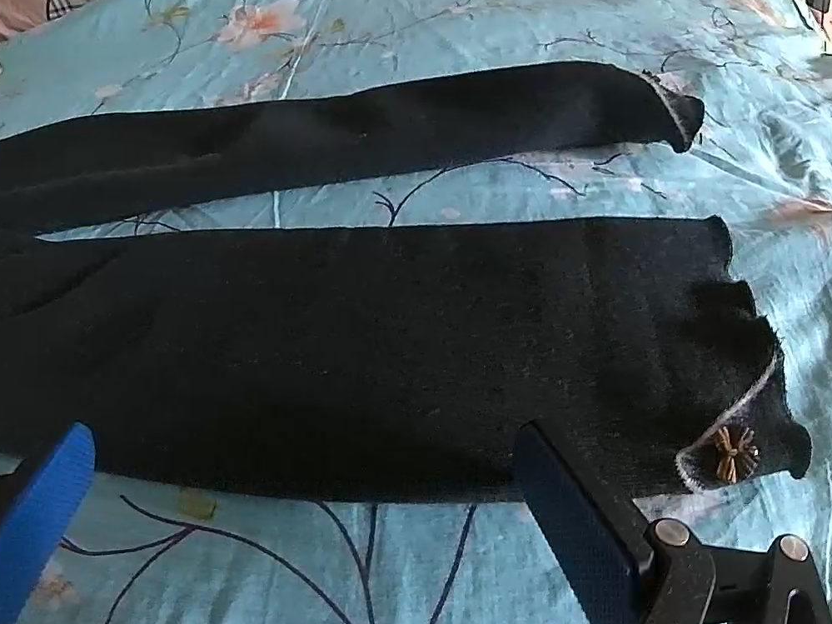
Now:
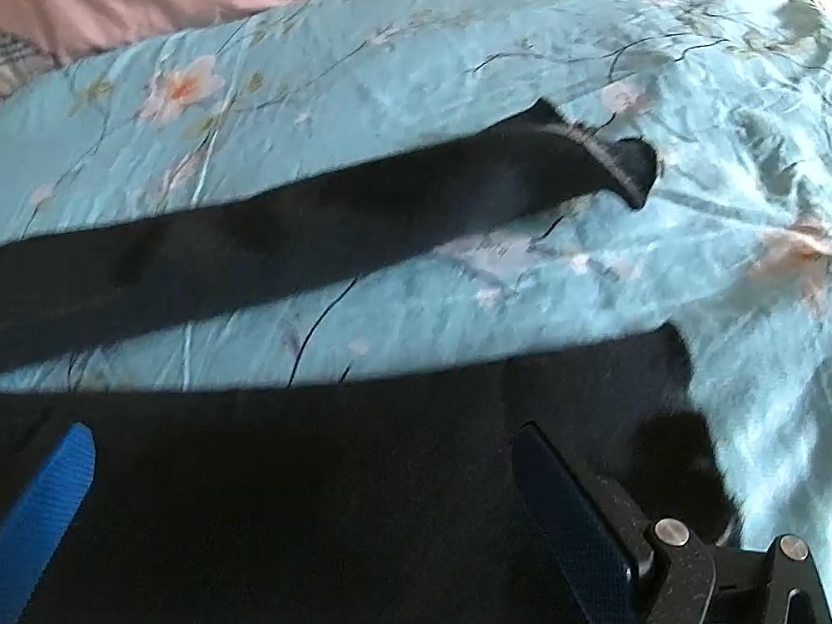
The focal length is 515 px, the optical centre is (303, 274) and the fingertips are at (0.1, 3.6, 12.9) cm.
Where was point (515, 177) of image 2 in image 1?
[591, 101]
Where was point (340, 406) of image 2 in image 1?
[440, 243]
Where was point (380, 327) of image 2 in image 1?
[468, 202]
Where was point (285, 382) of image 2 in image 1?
[385, 225]
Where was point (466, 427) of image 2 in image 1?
[554, 268]
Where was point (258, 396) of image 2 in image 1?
[360, 232]
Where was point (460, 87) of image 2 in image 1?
[533, 54]
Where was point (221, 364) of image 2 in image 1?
[314, 217]
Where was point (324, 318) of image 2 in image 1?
[415, 192]
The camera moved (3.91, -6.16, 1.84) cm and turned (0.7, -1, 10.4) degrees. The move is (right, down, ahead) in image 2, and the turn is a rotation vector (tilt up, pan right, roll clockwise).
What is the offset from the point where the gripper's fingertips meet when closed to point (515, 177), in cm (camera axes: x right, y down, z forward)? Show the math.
Match in image 1: (591, 101)
Lens distortion: too large to triangulate
Depth by eye ~ 17.9 cm
Right of the camera ~ 8.0 cm
Down from the camera ~ -3.7 cm
From the fingertips = (right, down, depth) - fingertips = (8.0, -3.7, 17.9) - (0.1, 3.6, 12.9) = (7.9, -7.3, 5.0) cm
If I closed now, would that point be between the fingertips? no
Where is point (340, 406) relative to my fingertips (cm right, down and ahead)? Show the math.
Match in image 1: (440, 243)
Lens distortion: small
Corrected for the turn = (440, 243) rotated by (-0.7, 1, -10.4) degrees = (442, 224)
Parallax in y = 224 - 406 = -182 px
Pixels from centre = 224 - 274 = -50 px
Depth = (focal length * move down - pixels from centre * move ahead) / parallax = (515 * (-6.16) - (-50) * 1.84) / (-182) = (-3172.4 - (-92)) / (-182) = -3080.4 / (-182) = 16.9 cm
Right of the camera = (x - centre x) * depth / focal length = (340 - 303) * 16.9 / 515 = 1.2 cm
Down from the camera = (y - centre y) * depth / focal length = (406 - 274) * 16.9 / 515 = 4.3 cm
From the fingertips = (right, down, depth) - fingertips = (1.2, 4.3, 16.9) - (0.1, 3.6, 12.9) = (1.1, 0.7, 4.0) cm
If I closed now, would that point be between the fingertips? no
